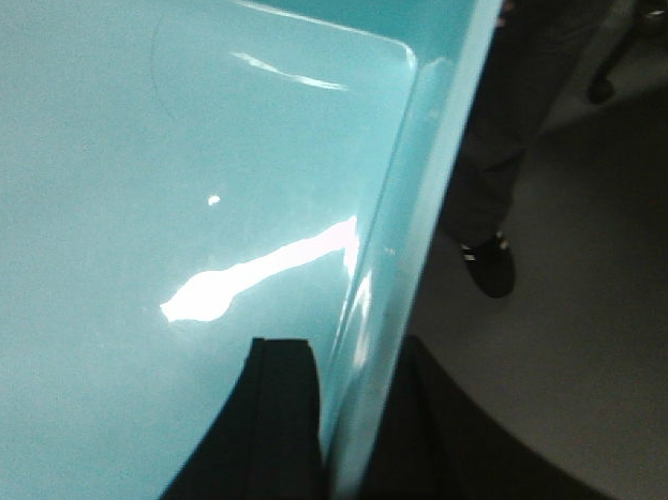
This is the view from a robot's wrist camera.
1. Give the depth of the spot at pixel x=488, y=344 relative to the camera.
About 45.1 inches.
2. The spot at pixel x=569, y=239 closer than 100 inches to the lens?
Yes.
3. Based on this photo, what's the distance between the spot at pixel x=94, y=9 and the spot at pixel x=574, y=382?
About 45.6 inches.
